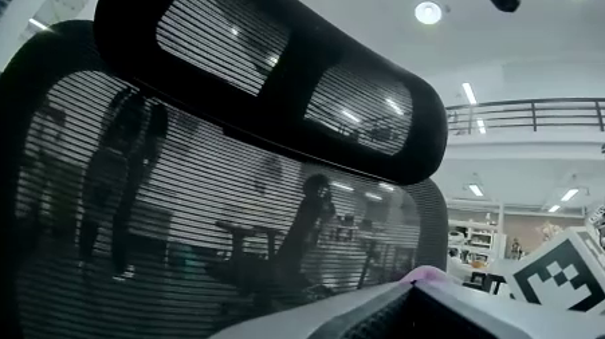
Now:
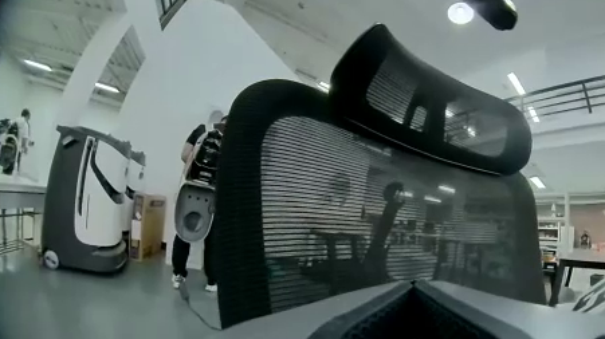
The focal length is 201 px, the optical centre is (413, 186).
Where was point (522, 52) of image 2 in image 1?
[482, 65]
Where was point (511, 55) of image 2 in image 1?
[471, 66]
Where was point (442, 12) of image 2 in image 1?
[410, 10]
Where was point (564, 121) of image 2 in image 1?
[509, 135]
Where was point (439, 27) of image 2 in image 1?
[405, 25]
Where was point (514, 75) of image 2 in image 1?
[469, 85]
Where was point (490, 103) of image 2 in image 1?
[395, 75]
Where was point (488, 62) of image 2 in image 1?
[447, 68]
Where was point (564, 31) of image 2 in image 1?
[525, 51]
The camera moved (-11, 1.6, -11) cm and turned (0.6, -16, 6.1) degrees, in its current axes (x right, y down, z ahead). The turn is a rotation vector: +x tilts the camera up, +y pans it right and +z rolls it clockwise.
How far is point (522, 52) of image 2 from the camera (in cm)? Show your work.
Same point in image 1: (482, 65)
Lens distortion: too large to triangulate
Depth by eye: about 353.4 cm
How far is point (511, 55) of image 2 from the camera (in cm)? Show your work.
Same point in image 1: (471, 66)
Lens distortion: too large to triangulate
Depth by eye: about 369.8 cm
